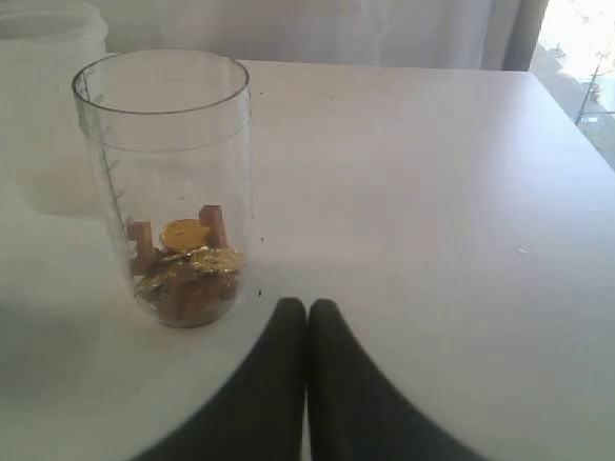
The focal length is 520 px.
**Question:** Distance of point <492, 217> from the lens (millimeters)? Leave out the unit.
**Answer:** 447

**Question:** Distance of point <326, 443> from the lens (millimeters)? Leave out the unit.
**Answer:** 69

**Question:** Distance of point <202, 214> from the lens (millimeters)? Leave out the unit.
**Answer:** 277

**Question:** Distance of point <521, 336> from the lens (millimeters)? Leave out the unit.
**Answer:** 342

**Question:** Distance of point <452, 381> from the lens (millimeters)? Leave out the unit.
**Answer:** 313

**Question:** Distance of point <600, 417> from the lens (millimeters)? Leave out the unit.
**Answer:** 298

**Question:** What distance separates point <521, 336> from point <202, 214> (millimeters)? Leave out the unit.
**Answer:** 219

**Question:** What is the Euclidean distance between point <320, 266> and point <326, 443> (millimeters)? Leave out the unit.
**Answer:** 320

